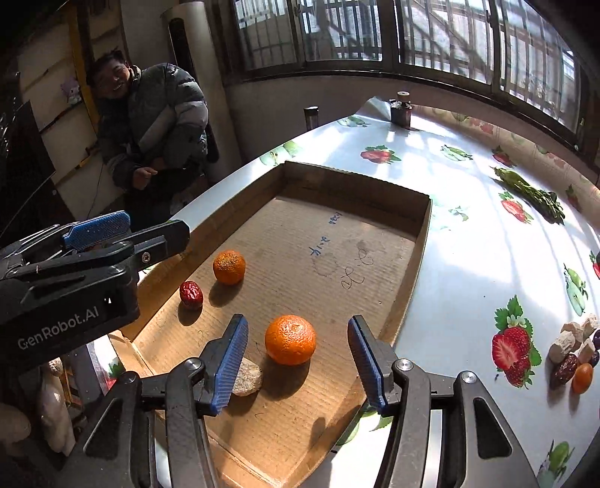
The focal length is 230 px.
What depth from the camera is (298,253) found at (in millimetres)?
229

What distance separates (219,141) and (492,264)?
1.928 m

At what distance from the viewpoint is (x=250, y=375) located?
5.45 inches

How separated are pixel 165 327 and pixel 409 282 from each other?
221mm

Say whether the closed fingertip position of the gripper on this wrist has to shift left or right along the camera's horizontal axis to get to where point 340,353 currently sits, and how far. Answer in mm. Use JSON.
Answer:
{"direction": "right", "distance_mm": 31}

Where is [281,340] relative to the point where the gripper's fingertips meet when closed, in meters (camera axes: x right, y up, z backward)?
(-0.011, -0.016, -0.012)

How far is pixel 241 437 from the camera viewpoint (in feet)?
0.402

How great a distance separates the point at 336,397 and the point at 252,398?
2.36 inches

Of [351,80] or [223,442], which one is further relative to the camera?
[351,80]

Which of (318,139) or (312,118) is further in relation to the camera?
(312,118)

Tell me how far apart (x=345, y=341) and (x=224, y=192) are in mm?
250

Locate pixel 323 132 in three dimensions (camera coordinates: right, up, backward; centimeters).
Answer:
(5.6, 26.3, -42.5)

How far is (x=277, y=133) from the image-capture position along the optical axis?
159.0 centimetres

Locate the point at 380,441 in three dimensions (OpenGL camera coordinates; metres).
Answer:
(0.057, -0.123, -0.111)

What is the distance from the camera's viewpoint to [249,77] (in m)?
1.454

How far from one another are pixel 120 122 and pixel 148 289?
960 mm

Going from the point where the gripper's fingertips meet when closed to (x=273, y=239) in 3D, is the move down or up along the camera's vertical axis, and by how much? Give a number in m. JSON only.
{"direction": "up", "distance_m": 0.058}

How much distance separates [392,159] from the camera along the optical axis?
353mm

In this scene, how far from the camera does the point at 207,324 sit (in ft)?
0.615

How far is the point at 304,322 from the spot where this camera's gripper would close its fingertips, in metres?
0.026

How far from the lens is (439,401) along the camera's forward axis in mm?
61

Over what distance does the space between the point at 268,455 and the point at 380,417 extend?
8.1cm

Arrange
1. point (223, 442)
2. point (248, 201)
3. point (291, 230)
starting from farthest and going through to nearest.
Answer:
point (248, 201), point (291, 230), point (223, 442)

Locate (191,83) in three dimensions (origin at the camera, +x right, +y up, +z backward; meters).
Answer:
(-0.425, 0.707, -0.655)

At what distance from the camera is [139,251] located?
0.082 m

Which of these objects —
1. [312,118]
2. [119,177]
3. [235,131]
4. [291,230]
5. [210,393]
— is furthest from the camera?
[235,131]

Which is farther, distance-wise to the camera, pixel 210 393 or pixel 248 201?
pixel 248 201
